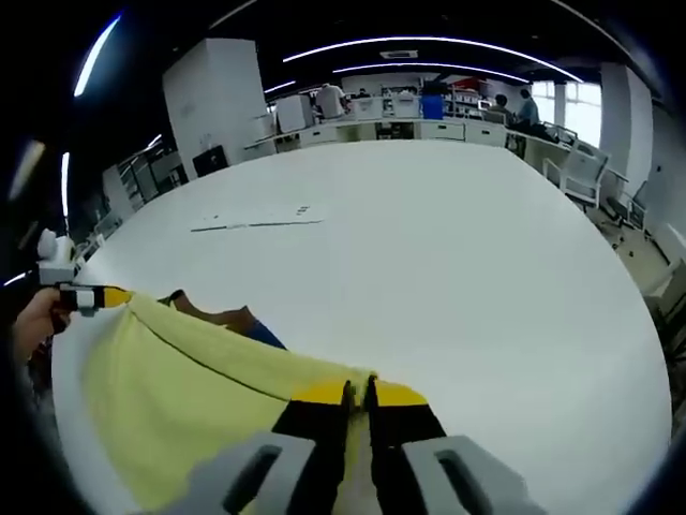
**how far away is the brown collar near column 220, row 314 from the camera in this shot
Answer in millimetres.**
176

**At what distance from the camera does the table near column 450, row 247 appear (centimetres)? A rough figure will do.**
20

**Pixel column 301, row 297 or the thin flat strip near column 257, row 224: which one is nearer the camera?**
pixel column 301, row 297

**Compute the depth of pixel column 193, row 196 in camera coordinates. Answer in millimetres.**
584

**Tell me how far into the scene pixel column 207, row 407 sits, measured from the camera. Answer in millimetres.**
109

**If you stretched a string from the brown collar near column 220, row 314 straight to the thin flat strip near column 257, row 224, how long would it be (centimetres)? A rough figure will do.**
17

